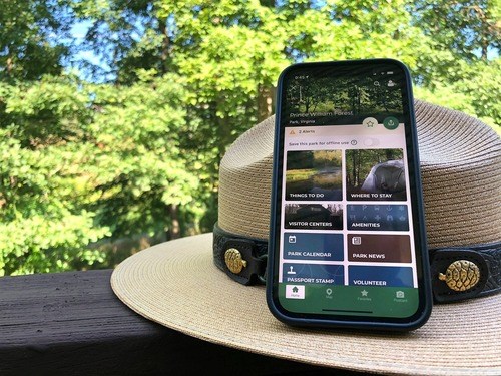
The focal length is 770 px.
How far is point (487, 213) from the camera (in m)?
0.450
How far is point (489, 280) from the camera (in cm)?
44.2
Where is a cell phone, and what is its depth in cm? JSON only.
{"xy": [347, 200], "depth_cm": 42.4}
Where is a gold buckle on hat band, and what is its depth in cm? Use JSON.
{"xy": [461, 275], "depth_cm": 43.4}
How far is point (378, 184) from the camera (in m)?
0.422
